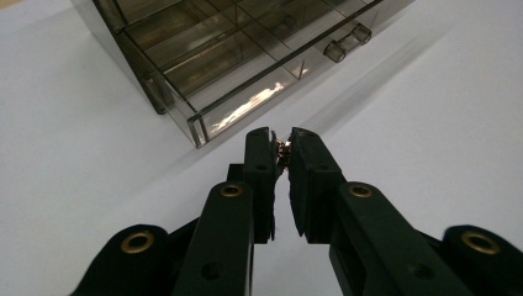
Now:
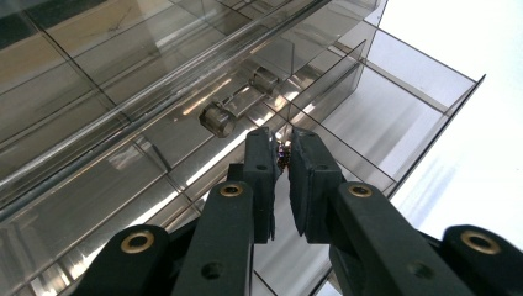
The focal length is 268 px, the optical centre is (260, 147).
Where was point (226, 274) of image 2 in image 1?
on the gripper
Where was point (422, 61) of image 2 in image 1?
out of view
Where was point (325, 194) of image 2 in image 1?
on the gripper
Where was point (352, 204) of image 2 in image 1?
on the gripper
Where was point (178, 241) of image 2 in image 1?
on the gripper
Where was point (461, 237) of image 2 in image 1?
on the gripper
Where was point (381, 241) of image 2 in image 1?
on the gripper
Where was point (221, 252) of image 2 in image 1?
on the gripper
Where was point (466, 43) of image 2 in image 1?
out of view
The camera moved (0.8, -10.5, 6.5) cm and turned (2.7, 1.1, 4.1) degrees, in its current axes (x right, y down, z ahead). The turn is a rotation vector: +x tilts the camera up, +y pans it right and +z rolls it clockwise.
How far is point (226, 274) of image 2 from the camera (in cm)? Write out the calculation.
In image 1: it moves with the camera, so can't triangulate
Depth ≈ 4.9 cm
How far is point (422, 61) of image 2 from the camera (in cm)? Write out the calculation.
In image 1: out of view, so can't triangulate
Depth ≈ 18.1 cm
